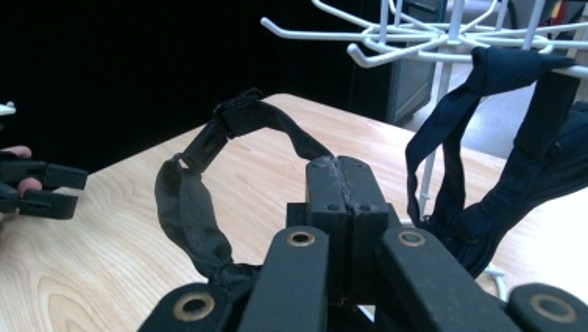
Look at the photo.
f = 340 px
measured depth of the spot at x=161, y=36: 1072 millimeters
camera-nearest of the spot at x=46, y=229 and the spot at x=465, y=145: The spot at x=46, y=229
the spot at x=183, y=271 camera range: 315 millimeters
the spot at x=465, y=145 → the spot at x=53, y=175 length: 1717 millimeters
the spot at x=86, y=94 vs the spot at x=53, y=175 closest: The spot at x=53, y=175
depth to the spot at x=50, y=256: 343 millimeters
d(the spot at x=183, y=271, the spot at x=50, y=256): 142 millimeters
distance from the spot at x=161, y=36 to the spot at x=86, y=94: 284 millimeters
